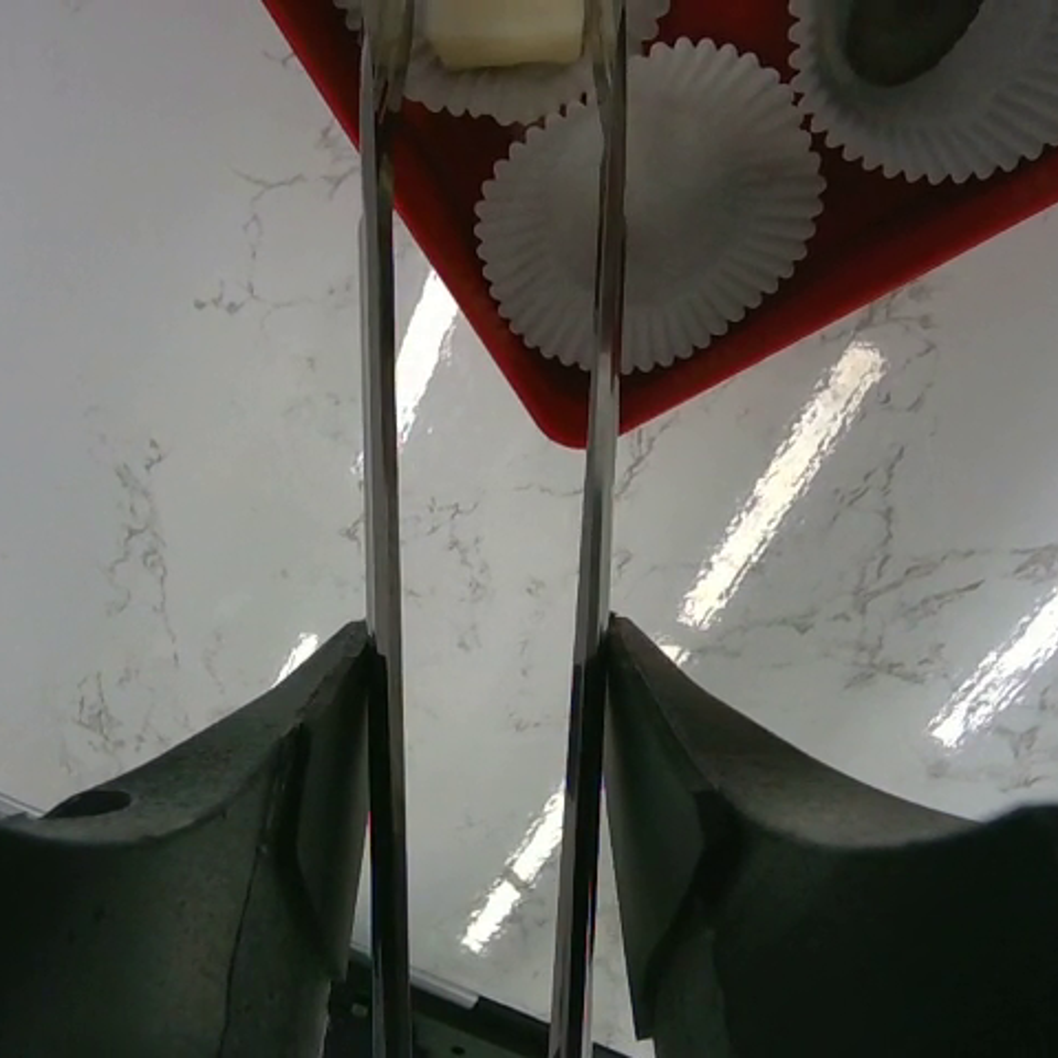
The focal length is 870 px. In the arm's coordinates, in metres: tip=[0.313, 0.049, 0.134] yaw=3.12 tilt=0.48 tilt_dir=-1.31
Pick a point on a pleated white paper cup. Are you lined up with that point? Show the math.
Pleated white paper cup: pixel (1023, 78)
Spot straight below the gripper: (548, 427)
Error right in the picture ≈ 0.103 m
Error up in the picture ≈ 0.092 m
Picture right, in the arm's axes = (cos(yaw), sin(yaw)) = (cos(3.12), sin(3.12)) = (-1.000, 0.022)
Picture up, in the arm's axes = (-sin(yaw), cos(yaw)) = (-0.022, -1.000)
Move = error right × picture right + error up × picture up = 0.103 × (-1.000, 0.022) + 0.092 × (-0.022, -1.000) = (-0.105, -0.090) m
Target = tip + move = (0.313, 0.049) + (-0.105, -0.090) = (0.208, -0.041) m
Length of the move = √((-0.105)² + (-0.090)²) = 0.138 m
Lined up (within 0.02 m)? 0.138 ≥ 0.02, so no
